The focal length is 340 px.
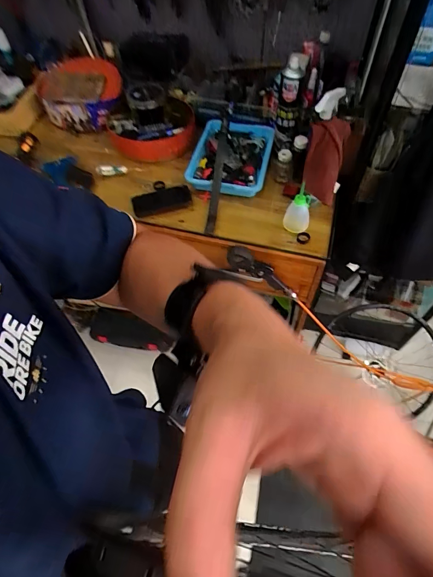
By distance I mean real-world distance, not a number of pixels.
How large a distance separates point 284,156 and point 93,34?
0.812 metres

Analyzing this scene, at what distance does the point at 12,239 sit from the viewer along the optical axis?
0.787 ft

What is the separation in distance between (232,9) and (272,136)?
0.474 m

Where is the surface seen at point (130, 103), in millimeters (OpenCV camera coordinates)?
(-269, -584, 1164)

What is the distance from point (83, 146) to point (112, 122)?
0.433 feet

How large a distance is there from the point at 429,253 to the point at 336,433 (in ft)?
4.011

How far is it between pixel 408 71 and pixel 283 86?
320mm

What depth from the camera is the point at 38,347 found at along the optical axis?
10.38 inches

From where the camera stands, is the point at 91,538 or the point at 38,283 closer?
the point at 91,538

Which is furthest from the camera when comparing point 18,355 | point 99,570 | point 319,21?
point 319,21

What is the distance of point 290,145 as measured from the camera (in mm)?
1090

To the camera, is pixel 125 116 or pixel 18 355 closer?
pixel 18 355

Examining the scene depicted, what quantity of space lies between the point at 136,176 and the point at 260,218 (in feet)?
1.403

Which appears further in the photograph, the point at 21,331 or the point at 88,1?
the point at 88,1

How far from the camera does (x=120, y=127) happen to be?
1.198 metres

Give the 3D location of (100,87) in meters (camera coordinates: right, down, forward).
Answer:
(-0.372, -0.653, 1.207)

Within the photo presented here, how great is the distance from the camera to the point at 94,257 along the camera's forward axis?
0.971ft

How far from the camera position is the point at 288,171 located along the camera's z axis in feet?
3.454

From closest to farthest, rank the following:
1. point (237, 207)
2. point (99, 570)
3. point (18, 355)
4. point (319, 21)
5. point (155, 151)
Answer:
point (99, 570), point (18, 355), point (237, 207), point (155, 151), point (319, 21)

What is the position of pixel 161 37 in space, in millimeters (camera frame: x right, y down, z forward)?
(-175, -826, 1217)

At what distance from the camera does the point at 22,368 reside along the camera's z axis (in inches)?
9.63

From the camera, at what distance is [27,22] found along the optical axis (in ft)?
4.391

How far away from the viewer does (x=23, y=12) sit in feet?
4.346
